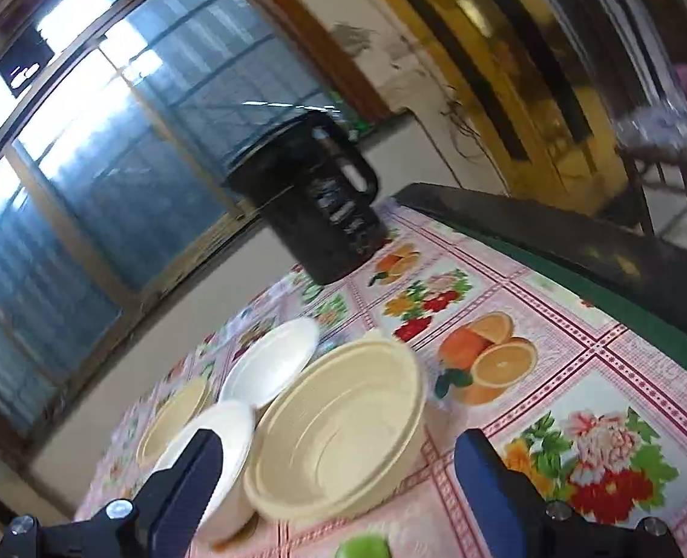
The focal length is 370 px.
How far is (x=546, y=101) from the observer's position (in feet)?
3.57

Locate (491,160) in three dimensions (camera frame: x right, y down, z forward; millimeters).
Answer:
(615, -516, 1425)

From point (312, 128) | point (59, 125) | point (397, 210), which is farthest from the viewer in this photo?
point (59, 125)

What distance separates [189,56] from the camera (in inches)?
52.25

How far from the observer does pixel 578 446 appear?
147mm

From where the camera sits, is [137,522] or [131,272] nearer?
[137,522]

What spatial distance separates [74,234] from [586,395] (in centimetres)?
174.6

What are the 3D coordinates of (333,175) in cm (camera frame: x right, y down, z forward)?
(-1.4, -15.1, 53.0)

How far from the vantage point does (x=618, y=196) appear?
3.725ft

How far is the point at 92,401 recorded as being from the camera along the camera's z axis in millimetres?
1373

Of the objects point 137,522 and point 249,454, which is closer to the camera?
point 137,522

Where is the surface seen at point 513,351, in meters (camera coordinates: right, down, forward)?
(0.117, 0.047, 0.233)

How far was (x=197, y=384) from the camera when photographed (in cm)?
45.8

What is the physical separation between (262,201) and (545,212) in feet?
1.24

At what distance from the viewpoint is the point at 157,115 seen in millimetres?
1227

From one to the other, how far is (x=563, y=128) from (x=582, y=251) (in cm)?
120.7

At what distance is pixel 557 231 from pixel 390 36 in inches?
51.72

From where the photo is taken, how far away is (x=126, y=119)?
1336 mm

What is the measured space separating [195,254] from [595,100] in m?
1.74

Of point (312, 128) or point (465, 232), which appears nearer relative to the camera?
point (465, 232)

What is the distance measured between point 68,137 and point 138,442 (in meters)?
1.49

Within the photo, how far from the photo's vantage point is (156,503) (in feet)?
0.22

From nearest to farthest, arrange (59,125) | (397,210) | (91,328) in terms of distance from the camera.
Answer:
1. (397,210)
2. (59,125)
3. (91,328)
